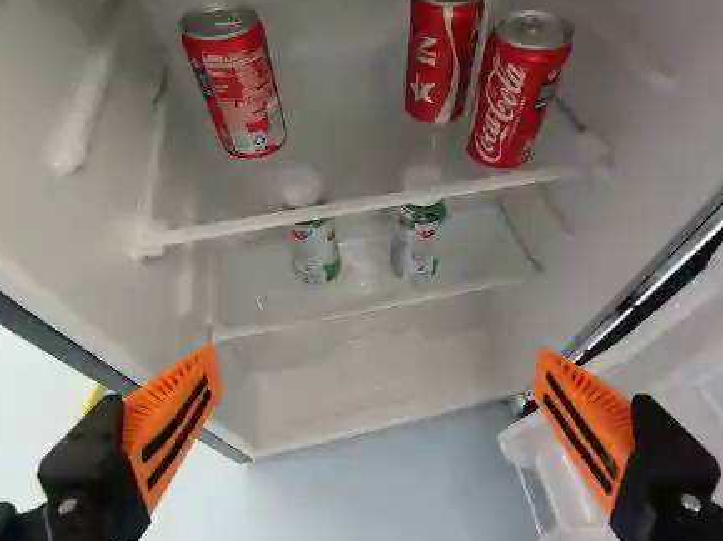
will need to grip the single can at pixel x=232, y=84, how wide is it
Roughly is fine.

~6 cm

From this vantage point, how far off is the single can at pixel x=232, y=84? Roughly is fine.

~29 cm

